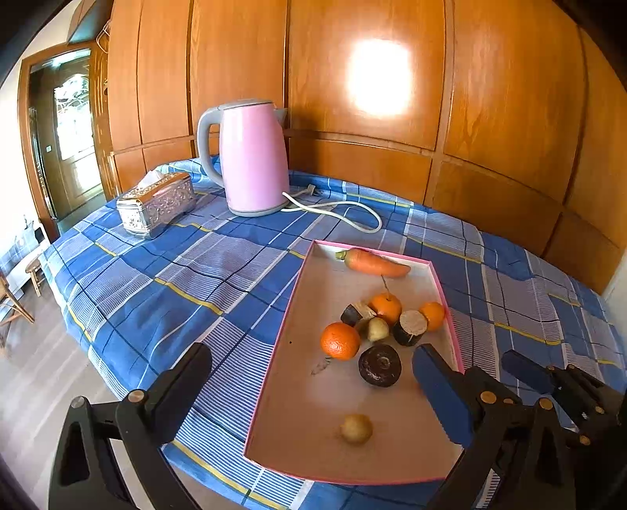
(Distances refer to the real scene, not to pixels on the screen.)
The estimated distance from the spot at (355, 385) to the spot at (247, 197) is 406 mm.
Seen from the camera, the spot at (226, 115) lies at a depth of 371 mm.
The photo places the spot at (247, 197) at a depth of 466 mm.
The scene depth at the spot at (178, 133) is 678 mm.
The spot at (342, 301) sits 303 mm from the camera.
The photo places the spot at (335, 164) at a depth of 564 mm.
